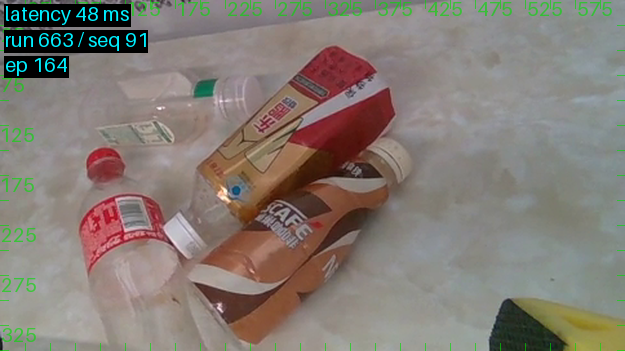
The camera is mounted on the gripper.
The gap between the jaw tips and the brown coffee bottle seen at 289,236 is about 20.5 cm.
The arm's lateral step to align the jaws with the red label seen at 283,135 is 2.6 cm right.
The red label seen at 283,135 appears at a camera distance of 33.8 cm.
